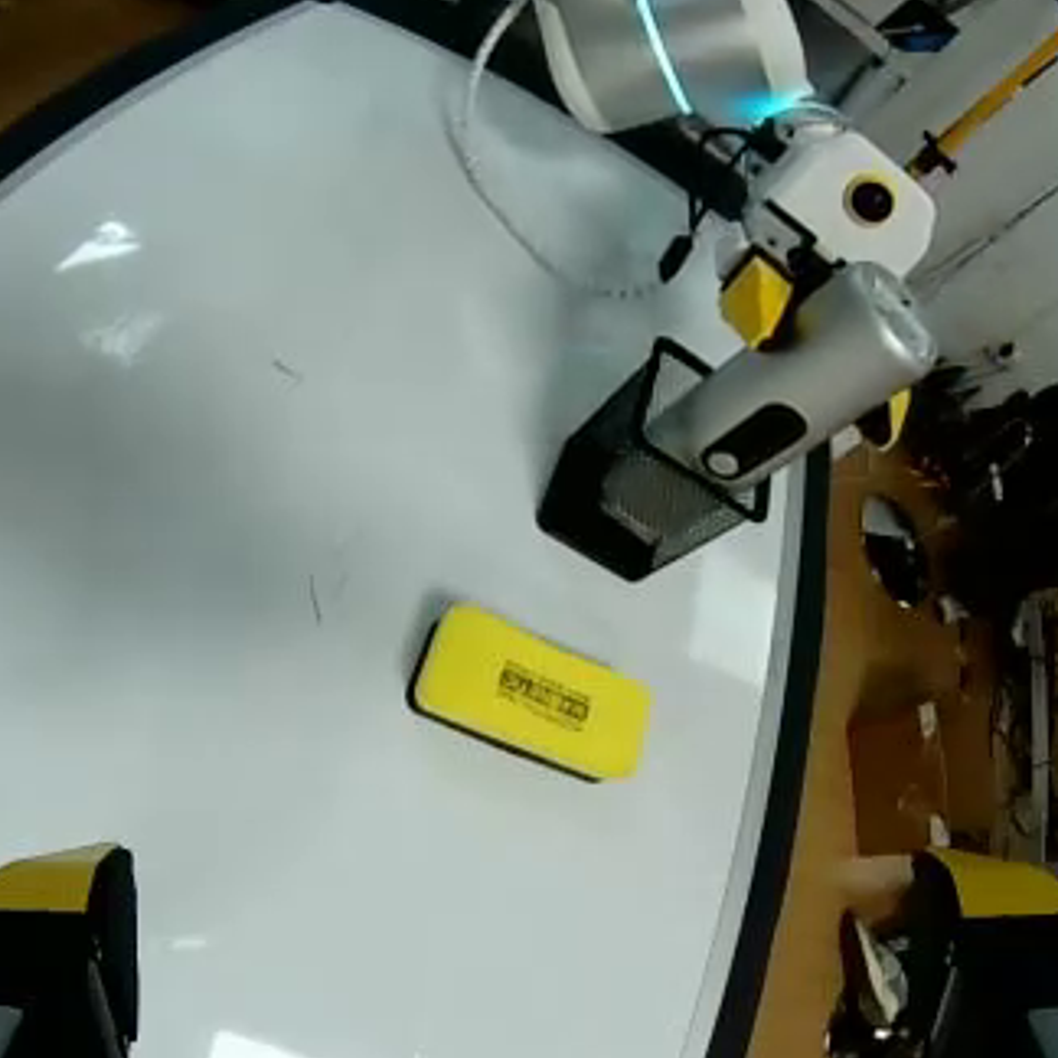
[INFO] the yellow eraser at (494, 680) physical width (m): 0.051
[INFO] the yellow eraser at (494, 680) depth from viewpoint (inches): 11.7
